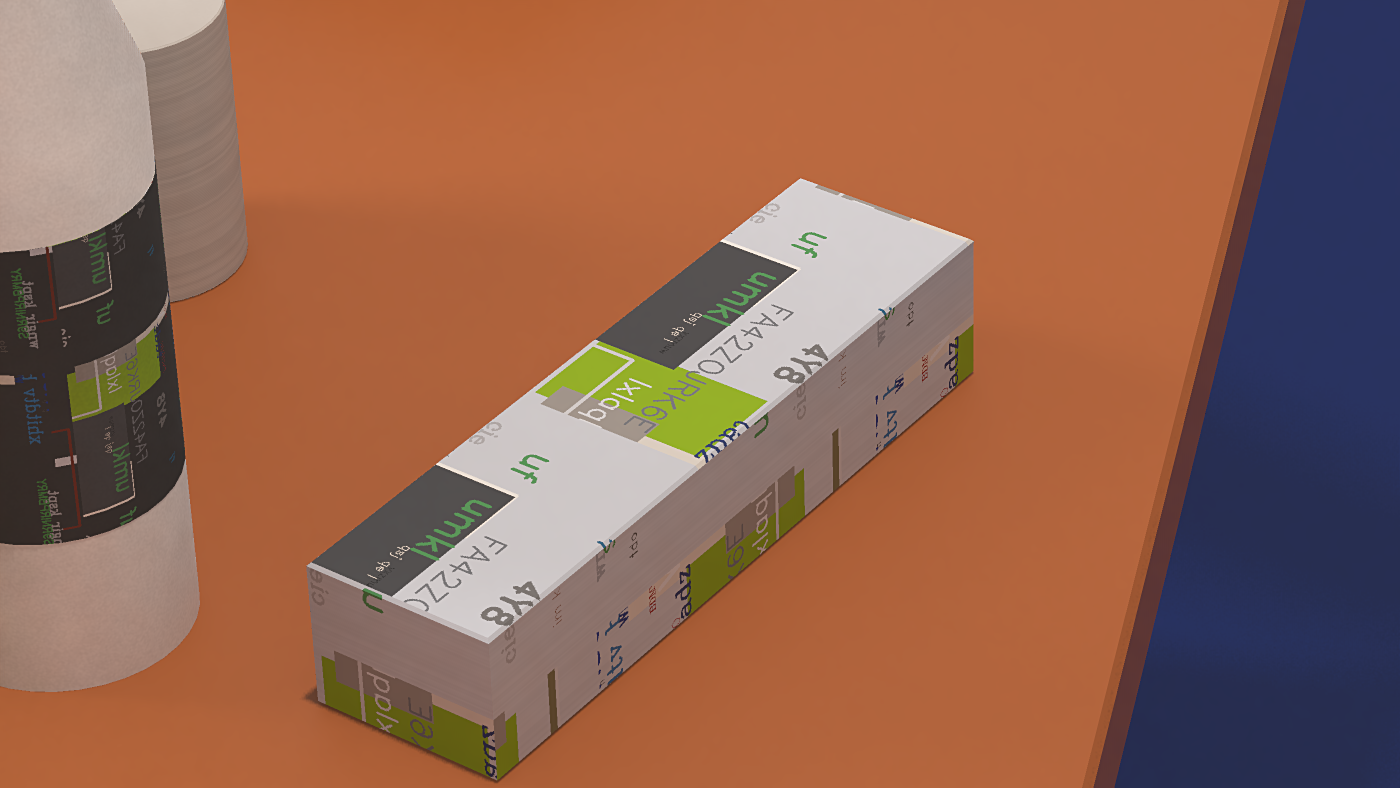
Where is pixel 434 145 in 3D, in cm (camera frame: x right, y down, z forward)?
(-6.7, -6.3, 132.1)

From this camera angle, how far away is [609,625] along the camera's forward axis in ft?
3.699

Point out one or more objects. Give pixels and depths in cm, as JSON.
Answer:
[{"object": "box", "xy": [640, 477], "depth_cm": 113.4}]

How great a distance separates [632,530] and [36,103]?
16.2 cm

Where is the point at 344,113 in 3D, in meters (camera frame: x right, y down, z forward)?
(-0.091, -0.072, 1.335)

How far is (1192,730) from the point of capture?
7.711 feet

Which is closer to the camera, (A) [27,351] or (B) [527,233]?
(A) [27,351]

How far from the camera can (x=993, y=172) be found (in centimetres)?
130.4

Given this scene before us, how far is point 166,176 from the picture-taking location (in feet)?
4.084

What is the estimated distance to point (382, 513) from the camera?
1.126 m

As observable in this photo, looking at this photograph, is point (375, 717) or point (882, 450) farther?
point (882, 450)

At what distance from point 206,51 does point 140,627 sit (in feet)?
0.538

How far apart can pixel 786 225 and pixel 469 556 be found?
5.70 inches

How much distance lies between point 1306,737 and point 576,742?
126.2 centimetres

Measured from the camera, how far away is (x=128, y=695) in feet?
3.735

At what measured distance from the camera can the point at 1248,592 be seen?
243.4 cm

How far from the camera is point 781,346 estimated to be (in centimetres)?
117.5

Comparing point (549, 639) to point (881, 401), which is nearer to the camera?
point (549, 639)
